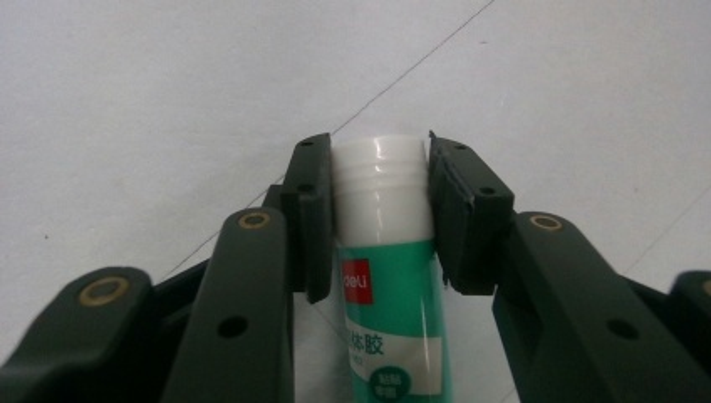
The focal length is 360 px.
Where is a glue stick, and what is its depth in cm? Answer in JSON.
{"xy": [383, 214], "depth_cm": 8.7}
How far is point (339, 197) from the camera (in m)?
0.092
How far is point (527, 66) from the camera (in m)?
0.116
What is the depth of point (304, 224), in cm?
7.8
